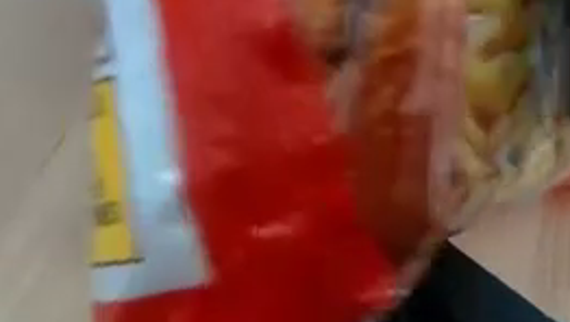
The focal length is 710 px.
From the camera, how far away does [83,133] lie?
14.5 cm

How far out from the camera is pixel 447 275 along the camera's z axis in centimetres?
8.6

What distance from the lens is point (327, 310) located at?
0.066 m

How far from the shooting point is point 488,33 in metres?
0.078

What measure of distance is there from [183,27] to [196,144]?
0.037 ft

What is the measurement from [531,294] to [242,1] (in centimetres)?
10.2

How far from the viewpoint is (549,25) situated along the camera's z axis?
0.274 feet

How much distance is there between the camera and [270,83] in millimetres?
65

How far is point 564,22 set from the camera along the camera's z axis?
8.5cm

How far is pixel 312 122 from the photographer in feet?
0.212

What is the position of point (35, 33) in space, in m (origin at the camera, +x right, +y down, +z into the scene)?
(-0.054, -0.028, 0.155)

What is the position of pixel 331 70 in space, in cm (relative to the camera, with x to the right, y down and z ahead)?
(0.4, -0.8, 6.5)

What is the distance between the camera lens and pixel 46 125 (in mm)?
145

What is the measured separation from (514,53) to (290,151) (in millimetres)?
33

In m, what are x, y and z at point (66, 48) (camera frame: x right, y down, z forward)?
(-0.047, -0.024, 0.154)
